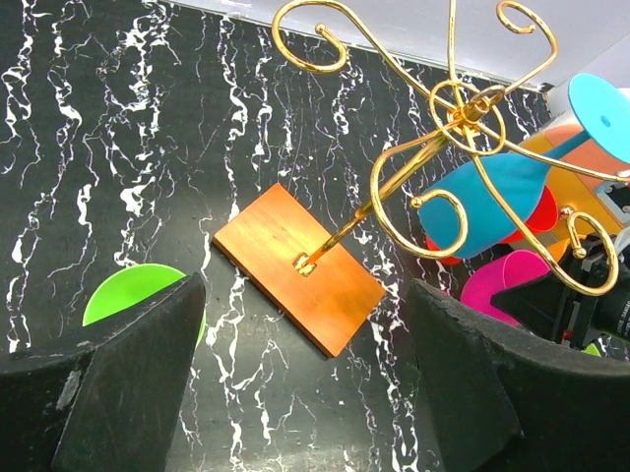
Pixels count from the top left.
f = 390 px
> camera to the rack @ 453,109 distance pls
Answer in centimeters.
It's about 24.0 centimeters away.
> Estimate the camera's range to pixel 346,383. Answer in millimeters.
479 millimeters from the camera.
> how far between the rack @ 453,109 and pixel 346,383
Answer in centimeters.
About 35.7 centimeters apart.
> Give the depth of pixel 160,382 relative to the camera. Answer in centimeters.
About 10.9 centimeters.
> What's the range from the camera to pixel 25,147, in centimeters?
It's 44.4 centimeters away.
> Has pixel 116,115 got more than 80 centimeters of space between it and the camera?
No
